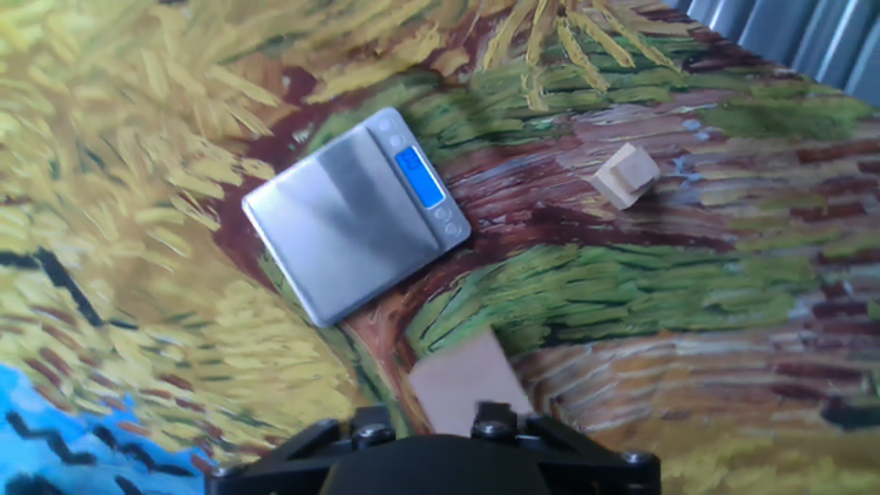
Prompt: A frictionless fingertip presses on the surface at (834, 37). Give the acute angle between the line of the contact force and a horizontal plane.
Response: roughly 88 deg

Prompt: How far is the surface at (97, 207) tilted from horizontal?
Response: roughly 0 deg

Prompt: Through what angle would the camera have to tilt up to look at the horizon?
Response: roughly 86 deg

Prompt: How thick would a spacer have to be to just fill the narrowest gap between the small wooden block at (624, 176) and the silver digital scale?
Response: roughly 8.5 centimetres

